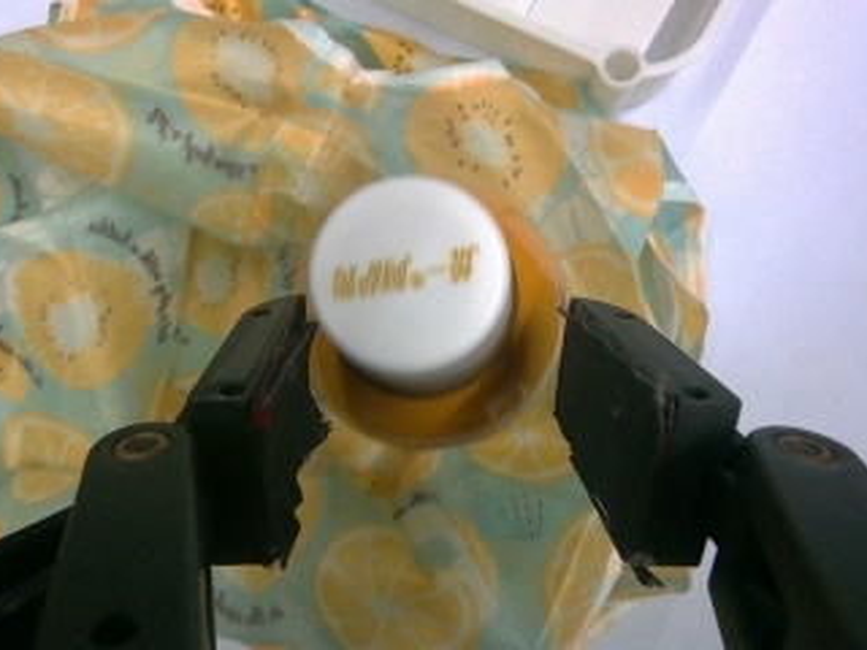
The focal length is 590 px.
the white cap measured width - 0.033 metres
range the white cap at (x=413, y=272) to the lemon-print cloth at (x=128, y=155) - 0.128 metres
the white cap or the lemon-print cloth farther away - The lemon-print cloth
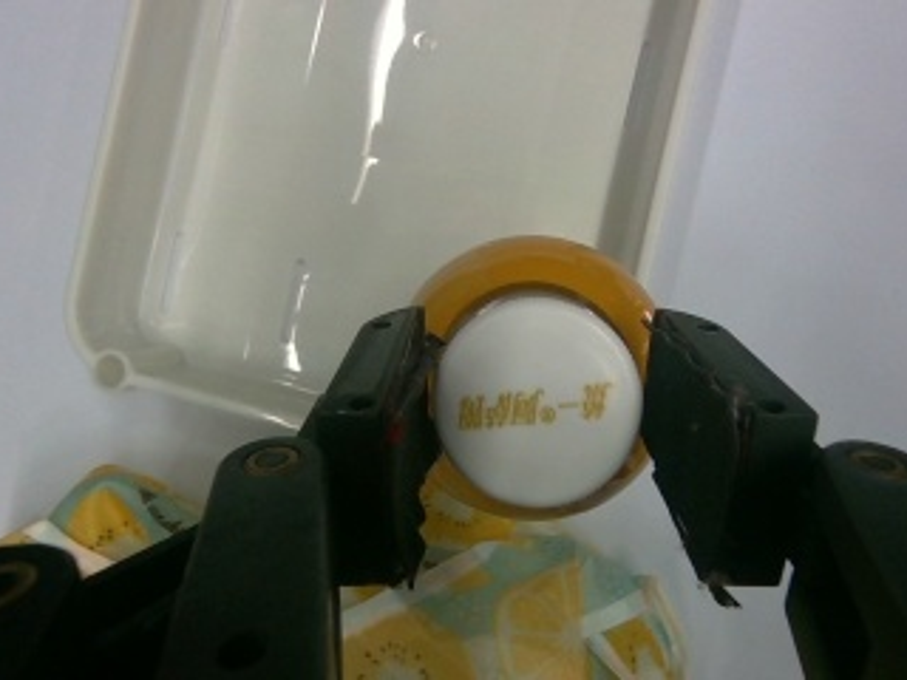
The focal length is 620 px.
range the tray at (x=347, y=137) to the white cap at (x=537, y=378) - 0.193 metres
the white cap or the tray farther away - The tray
